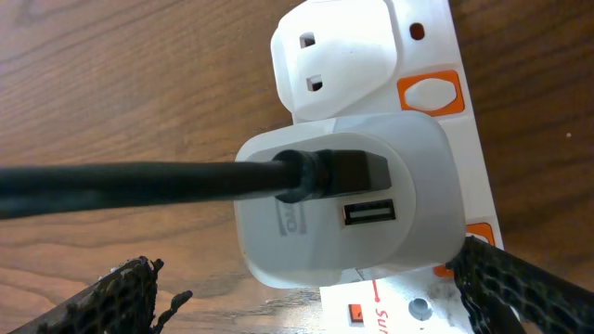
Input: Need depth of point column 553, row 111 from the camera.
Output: 4.4in
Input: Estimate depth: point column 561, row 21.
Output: 4.4in
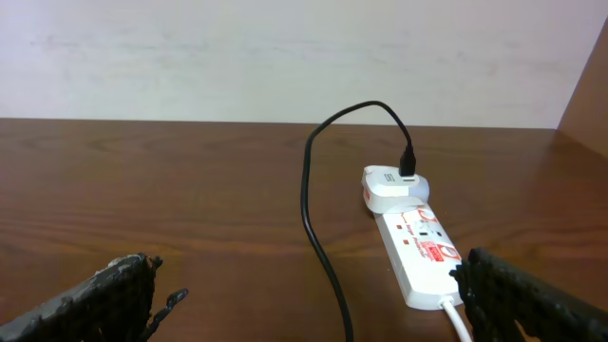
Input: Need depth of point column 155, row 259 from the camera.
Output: 11.3in
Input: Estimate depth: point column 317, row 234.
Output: 13.8in
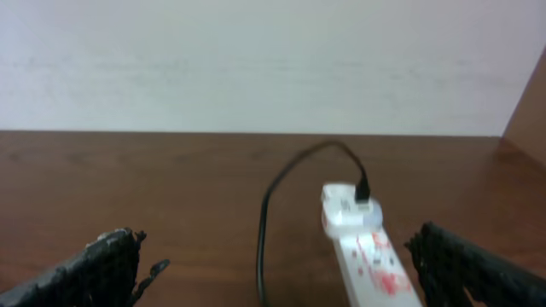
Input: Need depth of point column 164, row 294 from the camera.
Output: 11.7in
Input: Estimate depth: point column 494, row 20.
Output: 19.4in
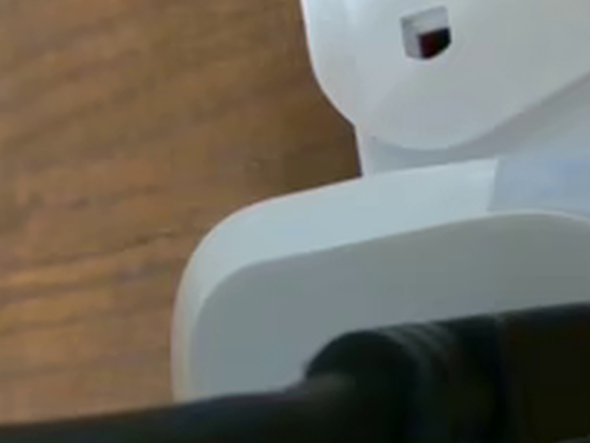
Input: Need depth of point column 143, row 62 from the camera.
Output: 6.7in
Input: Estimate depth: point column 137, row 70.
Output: 6.8in
